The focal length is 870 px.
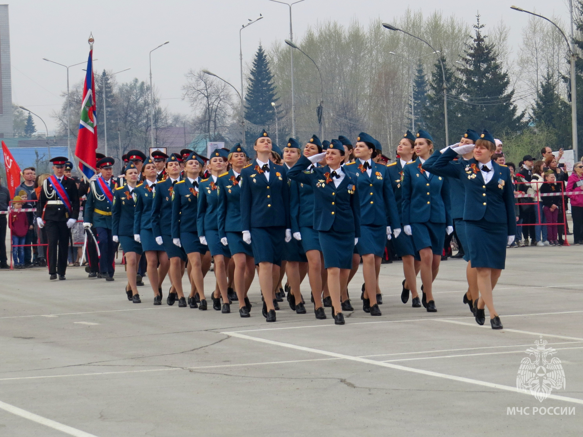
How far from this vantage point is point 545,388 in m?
5.80

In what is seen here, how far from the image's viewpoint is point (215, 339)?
329 inches

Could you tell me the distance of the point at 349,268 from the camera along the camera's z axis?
9.32m

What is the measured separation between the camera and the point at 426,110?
6354cm

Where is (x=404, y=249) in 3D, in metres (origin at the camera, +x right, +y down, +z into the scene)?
(1.32, 0.37, 10.14)

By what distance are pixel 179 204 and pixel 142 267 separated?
4.83 metres

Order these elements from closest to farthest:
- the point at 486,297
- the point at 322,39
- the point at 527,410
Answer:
the point at 527,410 → the point at 486,297 → the point at 322,39

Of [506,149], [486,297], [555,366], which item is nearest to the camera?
[555,366]

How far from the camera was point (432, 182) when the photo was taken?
10.3 metres

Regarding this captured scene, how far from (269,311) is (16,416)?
427cm

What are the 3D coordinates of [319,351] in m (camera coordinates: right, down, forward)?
(0.24, 1.15, 7.49)

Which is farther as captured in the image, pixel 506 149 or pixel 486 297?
pixel 506 149

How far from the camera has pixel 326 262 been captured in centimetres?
914

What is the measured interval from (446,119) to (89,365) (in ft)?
111

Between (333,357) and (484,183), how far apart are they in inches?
97.9

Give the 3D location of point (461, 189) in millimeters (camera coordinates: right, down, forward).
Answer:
(2108, -356, 10767)

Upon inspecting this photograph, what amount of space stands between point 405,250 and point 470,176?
1.86m

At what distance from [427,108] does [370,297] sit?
55.2m

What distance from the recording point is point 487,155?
8.45 metres

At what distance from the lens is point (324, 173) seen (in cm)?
927

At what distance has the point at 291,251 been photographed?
9.81 m

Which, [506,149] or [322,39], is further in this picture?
[322,39]

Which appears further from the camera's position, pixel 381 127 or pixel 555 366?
pixel 381 127
